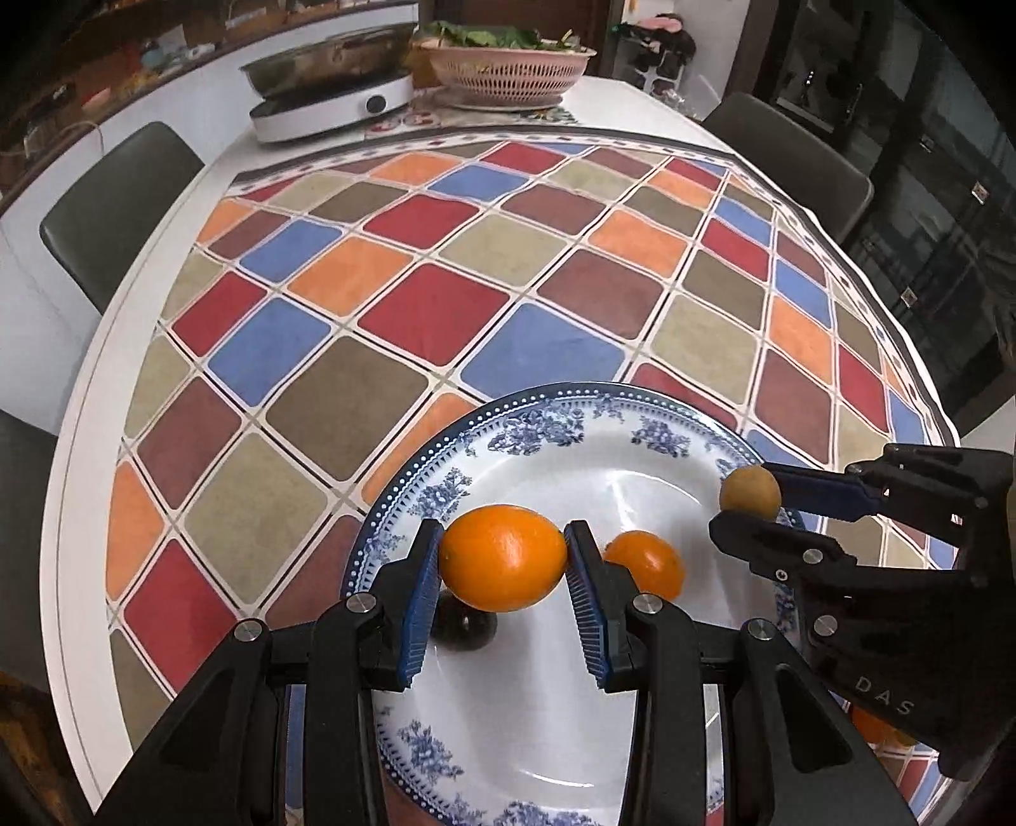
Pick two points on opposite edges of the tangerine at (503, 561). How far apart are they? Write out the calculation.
Real span ≈ 2.9 cm
Opposite edges: (503, 504), (503, 612)
Span in the image = 612 - 504 = 108 px
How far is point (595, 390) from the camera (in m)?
0.181
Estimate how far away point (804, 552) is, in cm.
9.1
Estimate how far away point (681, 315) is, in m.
0.230
